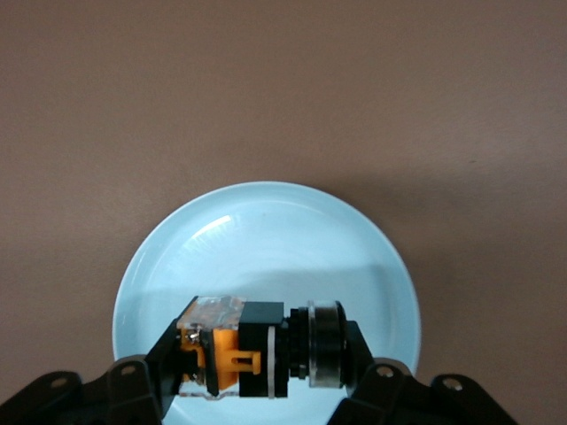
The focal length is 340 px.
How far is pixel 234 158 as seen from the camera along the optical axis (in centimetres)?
22.0

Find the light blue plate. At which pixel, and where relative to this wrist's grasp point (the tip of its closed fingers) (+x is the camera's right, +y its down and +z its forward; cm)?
[266,230], offset (-0.2, -5.3, 4.9)

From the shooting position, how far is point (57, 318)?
0.722ft

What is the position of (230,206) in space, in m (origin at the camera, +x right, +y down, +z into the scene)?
(-0.034, -0.006, 0.209)

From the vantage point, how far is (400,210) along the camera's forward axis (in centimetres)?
22.4

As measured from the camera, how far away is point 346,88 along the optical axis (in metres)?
0.220

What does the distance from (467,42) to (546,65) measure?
0.054 metres

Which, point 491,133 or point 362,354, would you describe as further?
point 491,133

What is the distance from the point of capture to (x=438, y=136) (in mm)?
223

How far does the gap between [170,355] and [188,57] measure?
178 millimetres

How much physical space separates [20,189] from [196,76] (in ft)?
0.437

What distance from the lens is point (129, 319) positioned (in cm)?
20.6

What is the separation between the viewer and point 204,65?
0.217 metres

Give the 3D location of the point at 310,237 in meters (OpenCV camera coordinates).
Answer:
(0.015, 0.013, 0.214)

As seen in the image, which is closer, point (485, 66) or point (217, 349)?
point (217, 349)

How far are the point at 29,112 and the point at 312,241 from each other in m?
0.196

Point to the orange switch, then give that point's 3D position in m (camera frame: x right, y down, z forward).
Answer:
(227, 352), at (-0.022, 0.051, 0.127)

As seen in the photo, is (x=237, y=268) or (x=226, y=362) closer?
(x=226, y=362)

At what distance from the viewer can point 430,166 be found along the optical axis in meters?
0.223
